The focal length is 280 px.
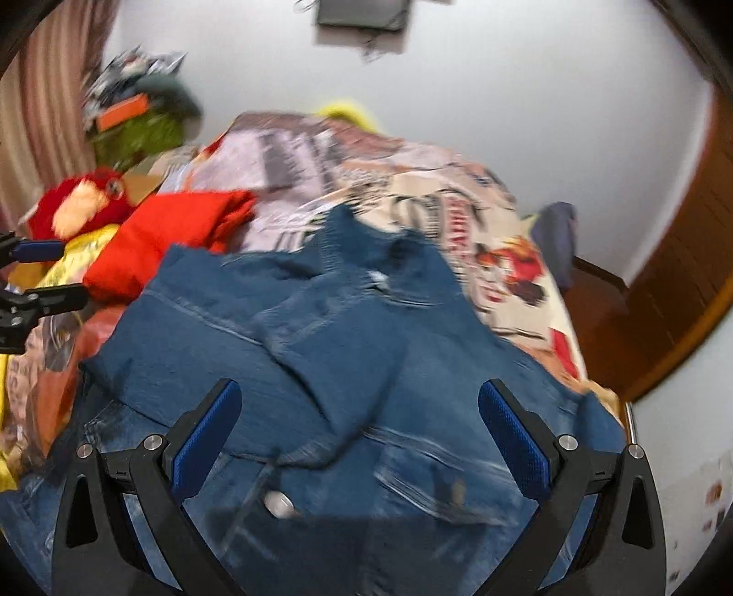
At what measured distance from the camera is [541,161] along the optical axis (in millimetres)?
1057

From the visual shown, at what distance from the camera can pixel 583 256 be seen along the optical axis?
136.0 cm

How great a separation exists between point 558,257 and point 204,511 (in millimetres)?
1505

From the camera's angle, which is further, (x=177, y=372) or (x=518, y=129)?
(x=518, y=129)

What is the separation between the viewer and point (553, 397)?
0.787 ft

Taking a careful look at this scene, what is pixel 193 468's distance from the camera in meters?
0.062

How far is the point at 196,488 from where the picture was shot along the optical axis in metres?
0.061

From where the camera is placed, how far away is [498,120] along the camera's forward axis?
98.2 cm

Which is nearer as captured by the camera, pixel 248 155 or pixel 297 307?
pixel 297 307

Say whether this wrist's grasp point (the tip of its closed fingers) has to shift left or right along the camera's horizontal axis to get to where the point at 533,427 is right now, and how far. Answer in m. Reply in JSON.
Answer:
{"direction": "right", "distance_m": 0.055}

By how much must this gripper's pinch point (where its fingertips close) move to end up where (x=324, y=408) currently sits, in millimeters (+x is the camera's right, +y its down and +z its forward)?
(-25, 38, 63)

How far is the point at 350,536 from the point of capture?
0.425ft

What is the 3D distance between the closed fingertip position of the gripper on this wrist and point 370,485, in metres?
0.090

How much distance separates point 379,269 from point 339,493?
21.2 centimetres

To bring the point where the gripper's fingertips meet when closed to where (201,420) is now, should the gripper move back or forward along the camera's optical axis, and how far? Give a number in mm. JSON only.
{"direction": "back", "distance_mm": 55}

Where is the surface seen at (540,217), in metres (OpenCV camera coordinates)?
(0.935, -0.442, 1.176)

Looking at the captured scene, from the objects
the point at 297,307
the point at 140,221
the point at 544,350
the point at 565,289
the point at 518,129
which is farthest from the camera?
the point at 565,289

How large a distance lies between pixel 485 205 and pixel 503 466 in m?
0.472

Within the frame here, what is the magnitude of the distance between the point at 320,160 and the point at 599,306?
1676 mm

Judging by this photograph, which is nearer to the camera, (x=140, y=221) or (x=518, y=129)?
(x=140, y=221)

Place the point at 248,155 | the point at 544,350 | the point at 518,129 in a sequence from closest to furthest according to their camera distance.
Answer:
the point at 544,350
the point at 248,155
the point at 518,129

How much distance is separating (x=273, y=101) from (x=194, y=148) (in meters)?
0.584

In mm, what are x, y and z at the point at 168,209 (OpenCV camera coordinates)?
(-303, -151, 359)

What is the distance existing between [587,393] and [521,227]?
15.70 inches

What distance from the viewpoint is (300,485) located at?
151 mm

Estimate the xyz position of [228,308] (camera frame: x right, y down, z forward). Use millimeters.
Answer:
(-123, 4, 249)

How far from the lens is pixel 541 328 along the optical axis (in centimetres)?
36.6
